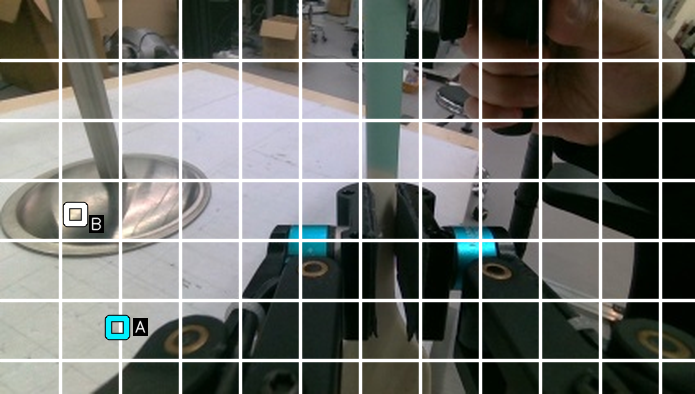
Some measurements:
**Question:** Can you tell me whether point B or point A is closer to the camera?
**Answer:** point A

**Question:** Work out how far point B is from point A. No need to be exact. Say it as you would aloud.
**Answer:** twelve centimetres

